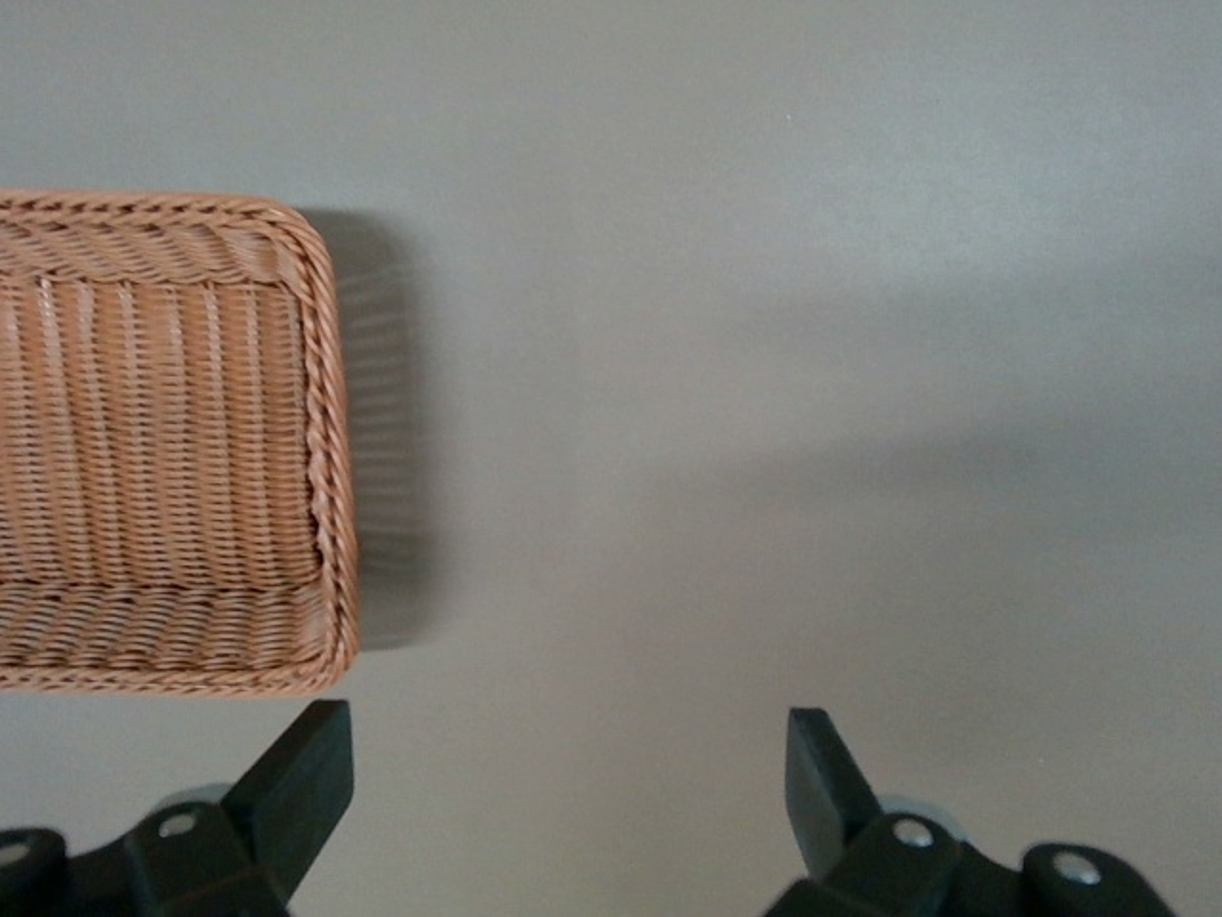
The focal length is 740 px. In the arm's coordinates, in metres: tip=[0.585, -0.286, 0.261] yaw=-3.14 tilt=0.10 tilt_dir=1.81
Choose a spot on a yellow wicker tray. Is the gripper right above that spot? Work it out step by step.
Yellow wicker tray: at (180, 543)
Spot straight below the gripper: (588, 489)
Gap right in the picture ~ -0.233 m
Gap up in the picture ~ -0.026 m
Picture right, in the arm's axes = (cos(yaw), sin(yaw)) = (cos(-3.14), sin(-3.14)) = (-1.000, -0.002)
Picture up, in the arm's axes = (-sin(yaw), cos(yaw)) = (0.002, -1.000)
Move = gap right * picture right + gap up * picture up = -0.233 * (-1.000, -0.002) + (-0.026) * (0.002, -1.000) = (0.233, 0.026) m
Goal = tip + move = (0.585, -0.286) + (0.233, 0.026) = (0.818, -0.260) m
Length of the move = sqrt(0.233**2 + 0.026**2) = 0.234 m
Lined up (within 0.02 m)? 0.234 >= 0.02, so no
